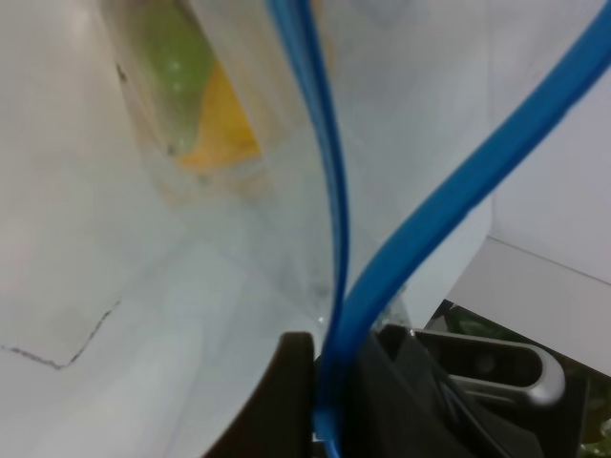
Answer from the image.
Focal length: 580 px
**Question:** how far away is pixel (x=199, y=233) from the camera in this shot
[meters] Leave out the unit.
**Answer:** 0.332

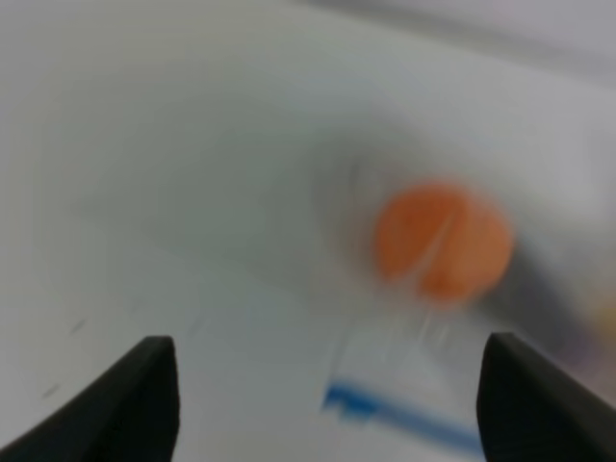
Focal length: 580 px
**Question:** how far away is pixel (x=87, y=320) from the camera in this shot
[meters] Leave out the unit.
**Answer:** 0.263

